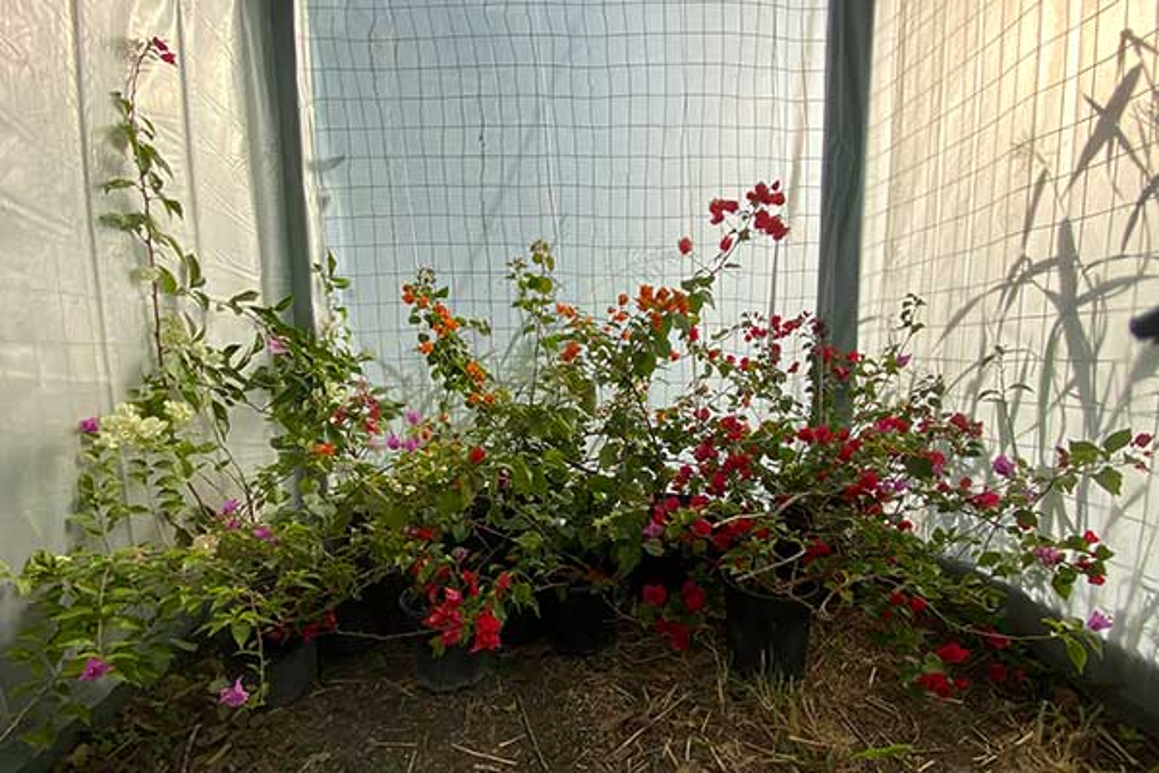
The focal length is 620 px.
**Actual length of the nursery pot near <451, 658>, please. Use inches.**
11.4

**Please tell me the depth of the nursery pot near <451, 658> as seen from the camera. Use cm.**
162.1

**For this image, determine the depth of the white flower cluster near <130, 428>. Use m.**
1.414

